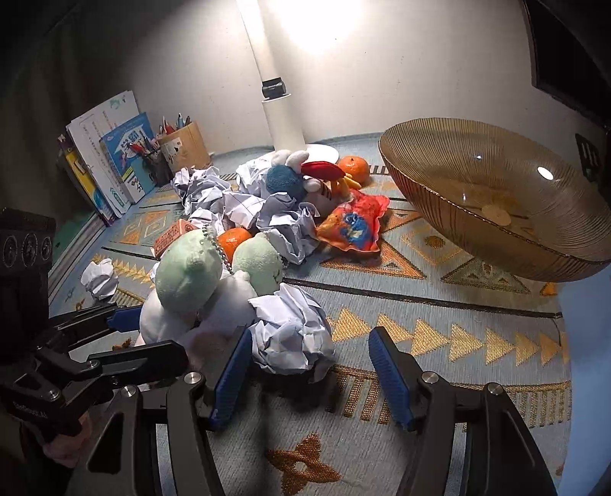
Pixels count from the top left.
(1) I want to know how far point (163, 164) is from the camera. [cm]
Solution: 45.8 cm.
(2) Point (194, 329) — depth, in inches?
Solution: 4.6 in.
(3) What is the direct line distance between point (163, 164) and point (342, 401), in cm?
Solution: 60.9 cm.
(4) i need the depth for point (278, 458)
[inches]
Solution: 4.1 in.
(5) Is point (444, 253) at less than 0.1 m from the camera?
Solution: No.
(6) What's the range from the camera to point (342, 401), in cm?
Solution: 12.2 cm.
